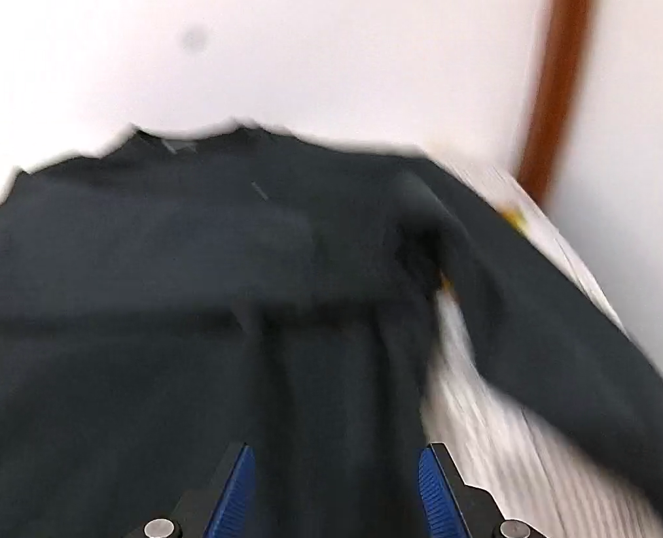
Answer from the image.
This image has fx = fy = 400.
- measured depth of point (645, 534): 0.16 m
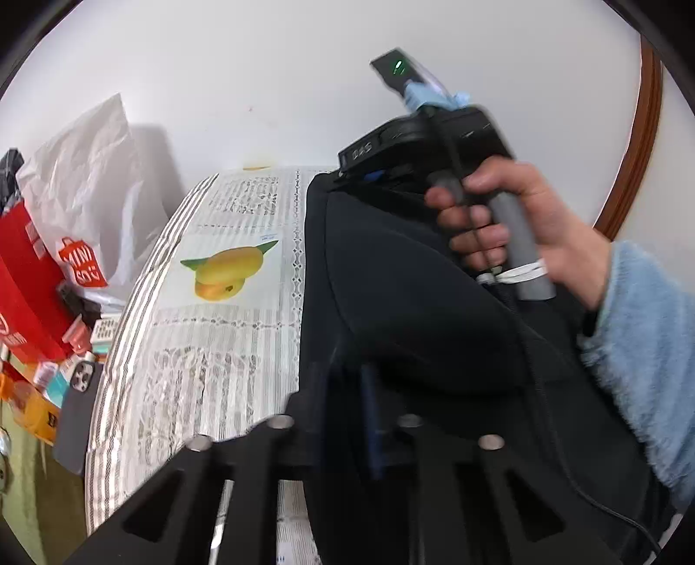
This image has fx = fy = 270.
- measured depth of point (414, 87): 0.14 m
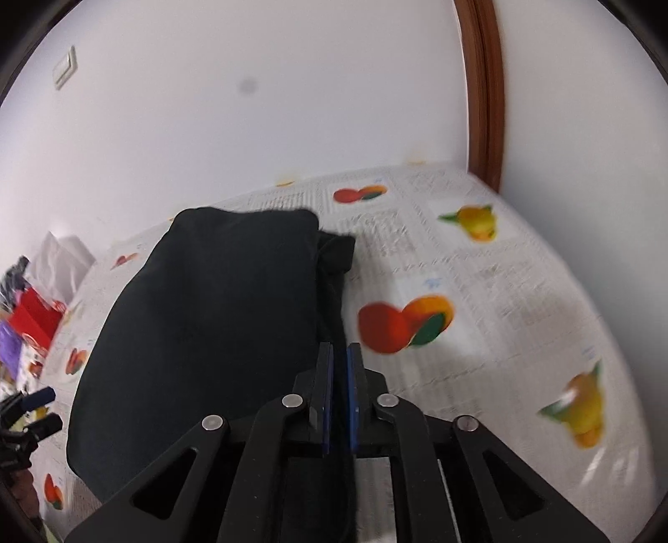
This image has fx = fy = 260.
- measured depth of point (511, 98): 0.29 m
